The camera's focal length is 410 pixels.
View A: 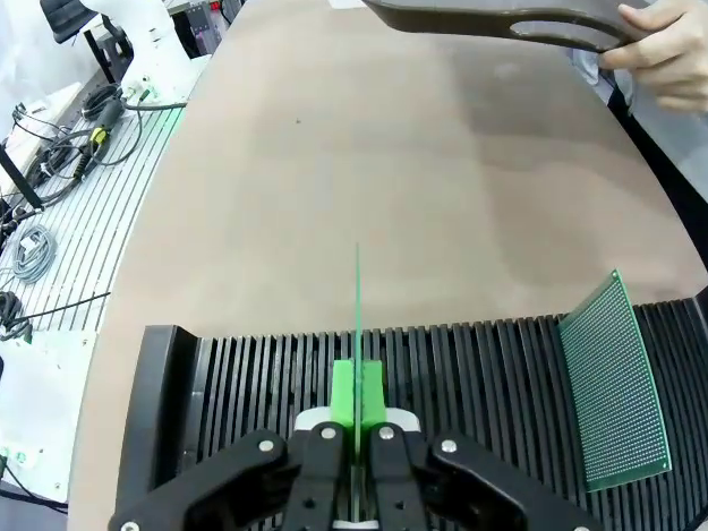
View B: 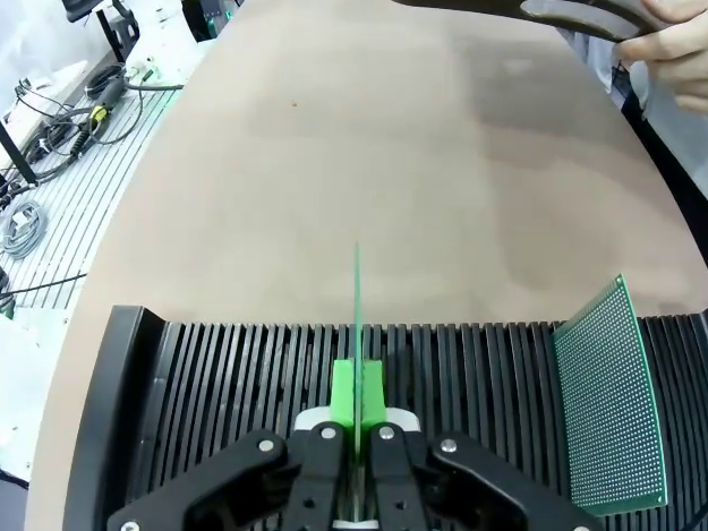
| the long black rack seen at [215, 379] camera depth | 0.24 m |
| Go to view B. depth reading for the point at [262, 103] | 0.46 m |
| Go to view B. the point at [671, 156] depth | 0.35 m |
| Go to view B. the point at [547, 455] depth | 0.20 m |
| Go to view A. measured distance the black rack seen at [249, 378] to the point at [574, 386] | 0.23 m |
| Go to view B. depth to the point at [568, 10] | 0.19 m |
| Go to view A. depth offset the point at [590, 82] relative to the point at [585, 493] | 1.62 m |
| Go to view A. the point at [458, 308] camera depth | 0.31 m |
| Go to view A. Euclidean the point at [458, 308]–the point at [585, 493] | 0.17 m |
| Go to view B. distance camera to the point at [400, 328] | 0.26 m |
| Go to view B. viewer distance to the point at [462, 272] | 0.30 m |
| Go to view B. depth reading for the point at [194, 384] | 0.24 m |
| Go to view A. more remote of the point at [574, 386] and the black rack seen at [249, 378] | the black rack seen at [249, 378] |
